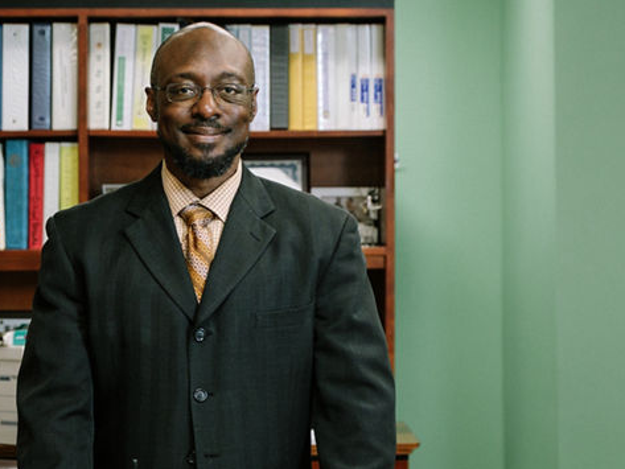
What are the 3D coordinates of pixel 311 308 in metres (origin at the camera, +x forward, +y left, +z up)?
(2.10, 0.00, -0.12)

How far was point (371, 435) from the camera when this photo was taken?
6.72 feet

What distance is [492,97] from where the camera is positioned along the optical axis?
5792 mm

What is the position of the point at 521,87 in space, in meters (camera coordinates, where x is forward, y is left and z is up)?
(5.38, -0.84, 0.59)

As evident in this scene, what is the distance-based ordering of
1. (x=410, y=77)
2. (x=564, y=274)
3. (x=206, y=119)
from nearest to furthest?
(x=206, y=119)
(x=564, y=274)
(x=410, y=77)

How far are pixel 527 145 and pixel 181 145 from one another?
339 centimetres

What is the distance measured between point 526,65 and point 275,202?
3307 millimetres

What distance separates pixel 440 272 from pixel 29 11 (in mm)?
2275

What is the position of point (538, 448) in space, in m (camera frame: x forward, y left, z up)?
(5.15, -0.86, -0.82)

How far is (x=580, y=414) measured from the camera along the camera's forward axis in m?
4.83

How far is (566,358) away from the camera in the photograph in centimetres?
482

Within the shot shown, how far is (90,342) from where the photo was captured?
207cm

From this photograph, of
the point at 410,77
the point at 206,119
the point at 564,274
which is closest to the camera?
the point at 206,119

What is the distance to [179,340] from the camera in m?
2.05

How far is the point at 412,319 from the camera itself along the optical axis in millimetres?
5813

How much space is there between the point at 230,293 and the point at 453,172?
3.84 m

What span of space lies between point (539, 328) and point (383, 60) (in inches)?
51.6

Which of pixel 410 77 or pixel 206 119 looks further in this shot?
pixel 410 77

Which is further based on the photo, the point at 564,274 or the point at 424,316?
the point at 424,316

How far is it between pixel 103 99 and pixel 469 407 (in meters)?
2.33

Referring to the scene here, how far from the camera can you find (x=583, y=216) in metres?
4.78

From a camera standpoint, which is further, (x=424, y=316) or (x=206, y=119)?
(x=424, y=316)

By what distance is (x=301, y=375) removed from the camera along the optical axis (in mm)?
2099
